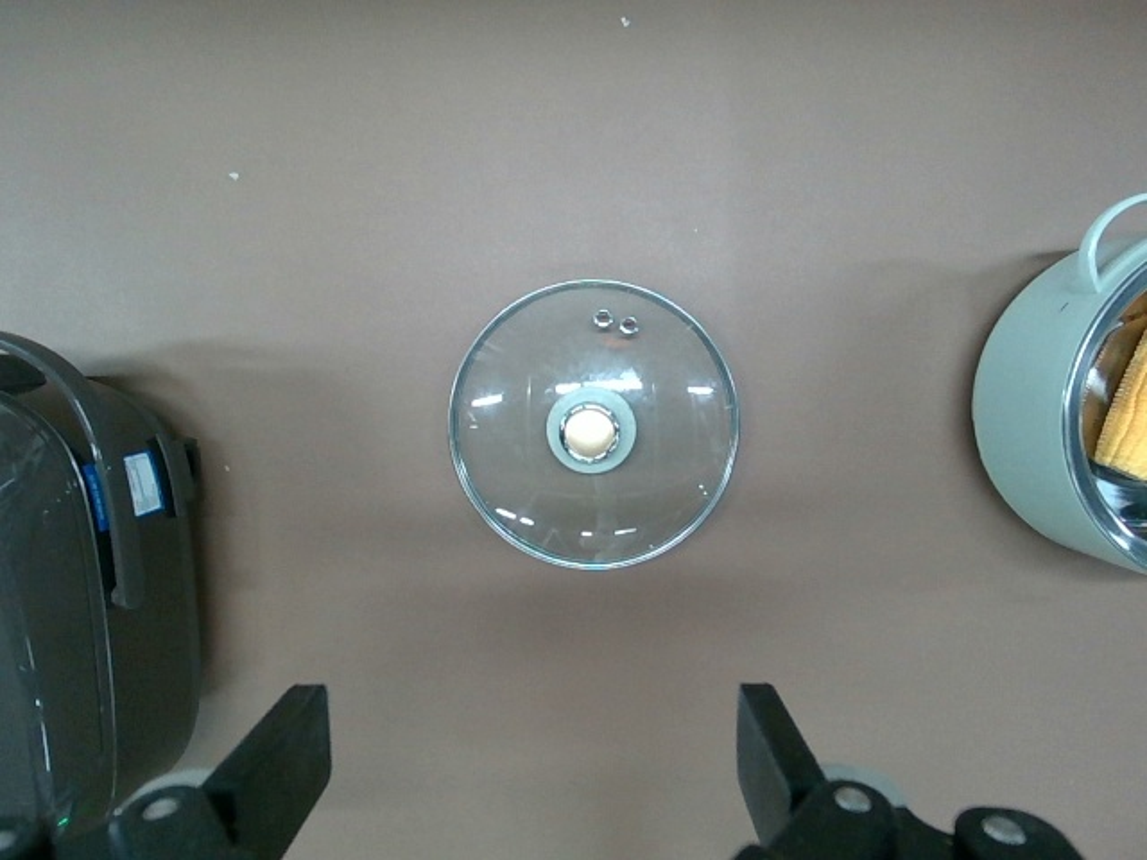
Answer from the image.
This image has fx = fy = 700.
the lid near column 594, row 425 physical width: 24 cm
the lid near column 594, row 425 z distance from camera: 52 cm
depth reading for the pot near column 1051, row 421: 45 cm
